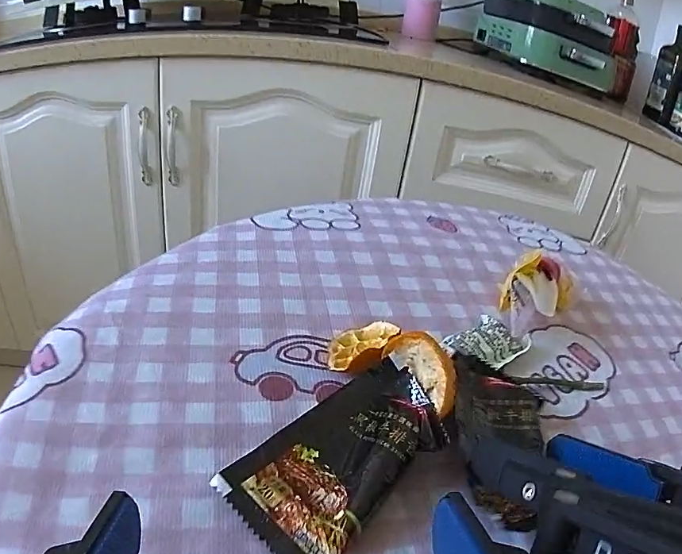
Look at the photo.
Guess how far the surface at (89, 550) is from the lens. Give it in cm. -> 7.6 centimeters
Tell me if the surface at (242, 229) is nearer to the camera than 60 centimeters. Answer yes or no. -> yes
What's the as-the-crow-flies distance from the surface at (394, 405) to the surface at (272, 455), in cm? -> 5.4 centimeters
